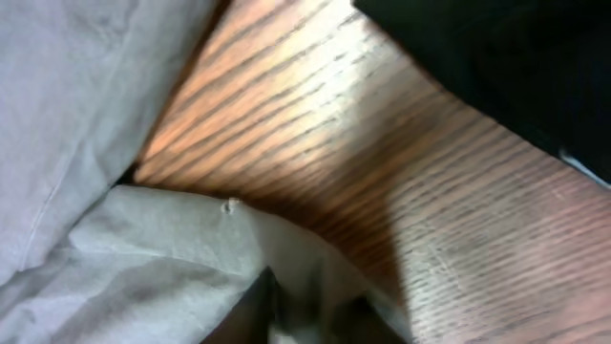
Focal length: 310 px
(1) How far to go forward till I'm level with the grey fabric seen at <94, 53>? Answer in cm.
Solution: Approximately 7.2cm.
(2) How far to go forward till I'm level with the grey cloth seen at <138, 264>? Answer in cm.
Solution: Approximately 5.2cm.
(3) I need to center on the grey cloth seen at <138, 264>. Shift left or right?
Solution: Left.
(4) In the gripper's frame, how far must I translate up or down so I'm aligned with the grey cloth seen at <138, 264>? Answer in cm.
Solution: 3.8cm down.
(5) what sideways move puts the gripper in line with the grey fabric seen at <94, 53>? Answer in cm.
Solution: 9.2cm to the left.
